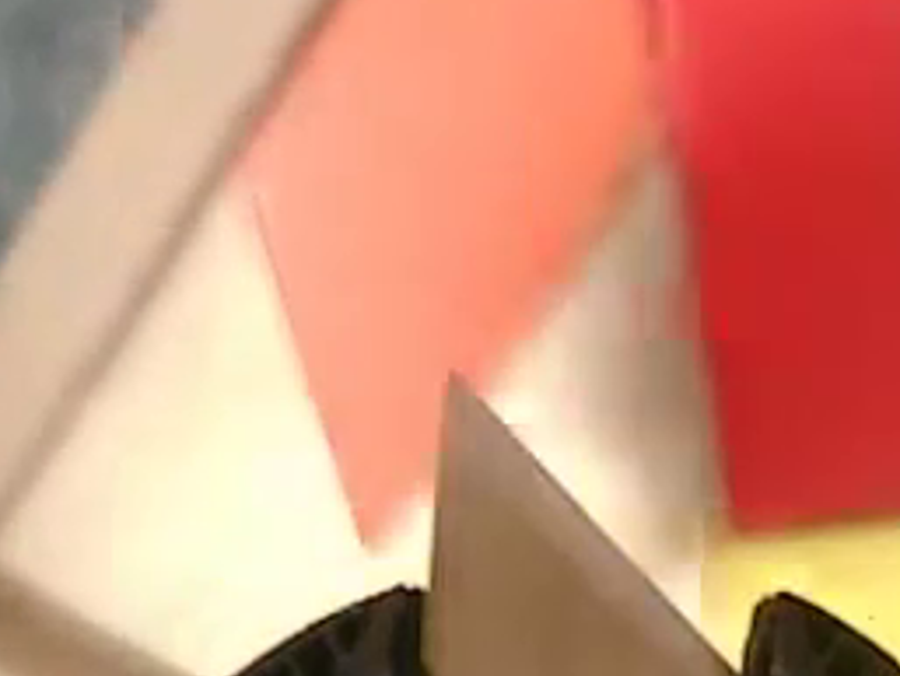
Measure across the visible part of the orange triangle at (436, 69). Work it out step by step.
Physical size ≈ 2.8 cm
Edges: (332, 8), (628, 181)
Size in the image = sqrt((628 - 332)^2 + (181 - 8)^2) = 343 px
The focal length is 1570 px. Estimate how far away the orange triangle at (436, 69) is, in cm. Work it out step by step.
Depth = focal length * physical size / size in the image = 1570 * 2.8 / 343 = 12.8 cm
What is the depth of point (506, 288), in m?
0.14
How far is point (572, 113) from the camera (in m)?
0.13
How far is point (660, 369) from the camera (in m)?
0.14
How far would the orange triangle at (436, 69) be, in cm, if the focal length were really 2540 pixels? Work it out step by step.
Depth = focal length * physical size / size in the image = 2540 * 2.8 / 343 = 20.7 cm
